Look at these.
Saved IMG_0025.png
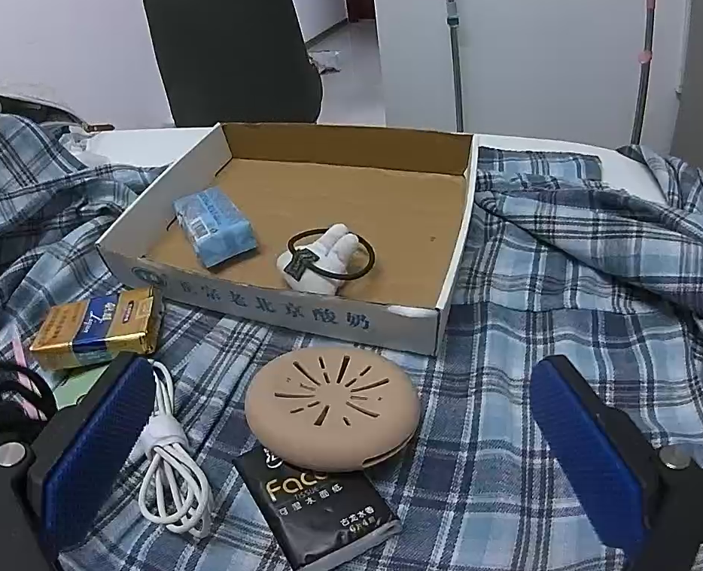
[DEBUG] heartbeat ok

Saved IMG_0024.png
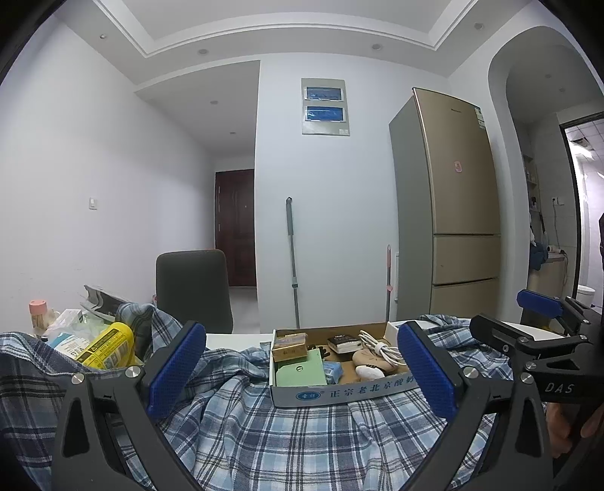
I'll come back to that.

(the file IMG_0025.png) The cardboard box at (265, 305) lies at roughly 26.5 centimeters from the camera.
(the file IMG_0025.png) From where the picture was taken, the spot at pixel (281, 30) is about 101.1 centimeters away.
